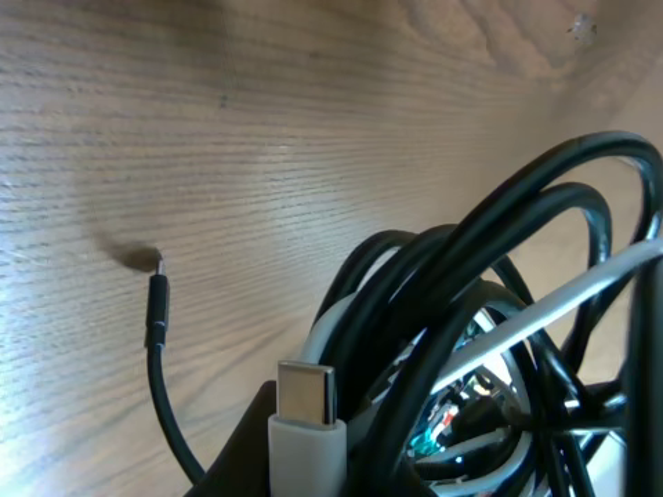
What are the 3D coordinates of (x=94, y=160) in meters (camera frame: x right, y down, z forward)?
(-0.063, -0.023, 0.117)

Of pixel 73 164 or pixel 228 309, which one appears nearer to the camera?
pixel 73 164

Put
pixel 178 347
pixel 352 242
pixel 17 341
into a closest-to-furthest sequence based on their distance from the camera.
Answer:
1. pixel 17 341
2. pixel 178 347
3. pixel 352 242

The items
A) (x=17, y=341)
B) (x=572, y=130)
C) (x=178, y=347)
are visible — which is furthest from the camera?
(x=572, y=130)

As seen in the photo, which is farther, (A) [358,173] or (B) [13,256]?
(A) [358,173]

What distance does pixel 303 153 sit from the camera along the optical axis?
0.184m

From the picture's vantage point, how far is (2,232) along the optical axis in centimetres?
10.9

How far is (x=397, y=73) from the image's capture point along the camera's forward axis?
199mm

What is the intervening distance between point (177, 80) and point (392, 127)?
0.130 m

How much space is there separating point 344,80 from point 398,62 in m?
0.034

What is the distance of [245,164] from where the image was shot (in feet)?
0.531

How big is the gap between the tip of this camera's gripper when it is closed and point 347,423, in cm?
2.2

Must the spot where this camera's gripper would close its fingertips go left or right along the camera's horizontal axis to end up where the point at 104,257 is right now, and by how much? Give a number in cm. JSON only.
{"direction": "left", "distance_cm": 6.7}

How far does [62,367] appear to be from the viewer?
0.155 metres

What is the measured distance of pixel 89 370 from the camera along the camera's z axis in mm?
167

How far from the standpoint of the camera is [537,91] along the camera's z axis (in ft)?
1.196

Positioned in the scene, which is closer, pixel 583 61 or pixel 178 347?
pixel 178 347

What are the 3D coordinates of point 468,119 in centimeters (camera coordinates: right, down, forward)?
(8.8, -8.3, 29.3)

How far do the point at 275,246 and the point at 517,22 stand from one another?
0.621 feet

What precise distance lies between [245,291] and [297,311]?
6.8 cm

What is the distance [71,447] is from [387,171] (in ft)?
0.670

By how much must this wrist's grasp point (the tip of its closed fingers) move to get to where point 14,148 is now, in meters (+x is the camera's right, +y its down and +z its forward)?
(-0.068, -0.057, 0.005)

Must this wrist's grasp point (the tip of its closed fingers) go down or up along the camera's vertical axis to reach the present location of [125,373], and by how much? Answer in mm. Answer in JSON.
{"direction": "down", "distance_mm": 19}

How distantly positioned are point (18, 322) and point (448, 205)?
1.034 ft

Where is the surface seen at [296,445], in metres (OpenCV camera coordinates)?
(-0.005, 0.028, 0.065)

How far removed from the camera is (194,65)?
12.2cm

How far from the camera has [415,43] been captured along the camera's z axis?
0.195 m
